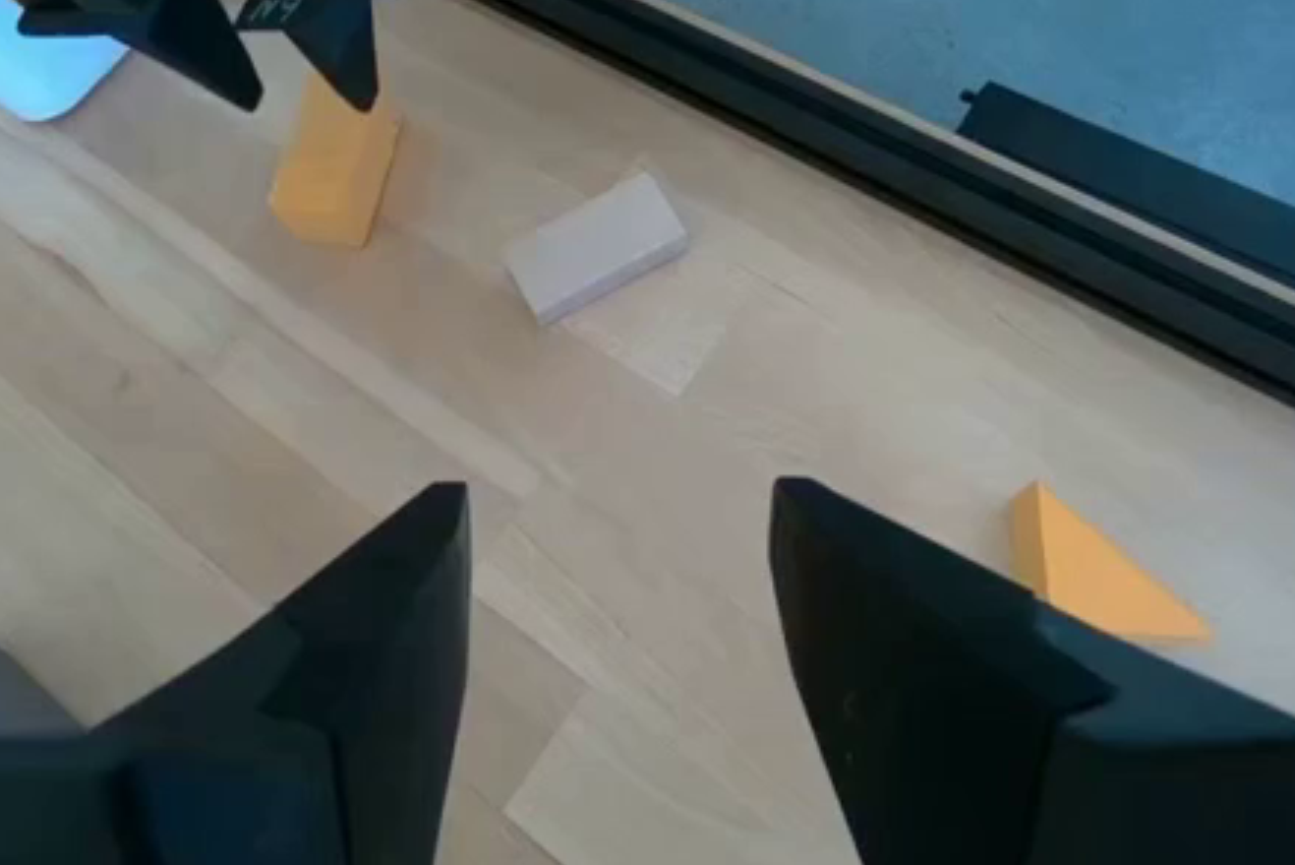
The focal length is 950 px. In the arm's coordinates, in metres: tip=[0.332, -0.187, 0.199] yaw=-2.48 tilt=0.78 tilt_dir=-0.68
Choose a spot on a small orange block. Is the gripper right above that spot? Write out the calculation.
Small orange block: pixel (337, 160)
Spot straight below the gripper: (711, 675)
Gap right in the image ~ -0.124 m
Gap up in the image ~ 0.184 m
Image right, in the arm's axes = (cos(yaw), sin(yaw)) = (cos(-2.48), sin(-2.48)) = (-0.789, -0.614)
Image up, in the arm's axes = (-sin(yaw), cos(yaw)) = (0.614, -0.789)
Move = gap right * image right + gap up * image up = -0.124 * (-0.789, -0.614) + 0.184 * (0.614, -0.789) = (0.211, -0.069) m
New position = tip + move = (0.332, -0.187) + (0.211, -0.069) = (0.543, -0.256) m
Distance to move = sqrt(0.211**2 + (-0.069)**2) = 0.222 m
Lined up (within 0.02 m)? 0.222 >= 0.02, so no
